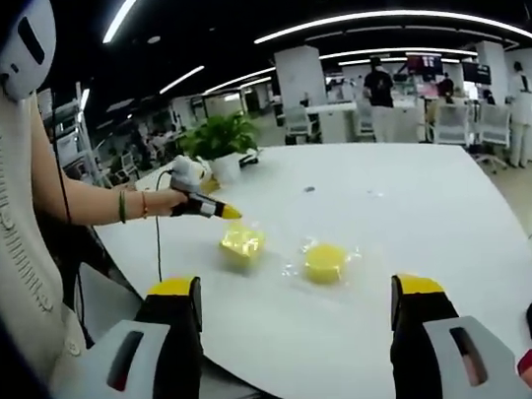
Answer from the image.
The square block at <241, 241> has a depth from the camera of 458 mm.
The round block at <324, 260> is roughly 75 mm across.
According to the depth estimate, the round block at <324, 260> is 367 mm from the camera.
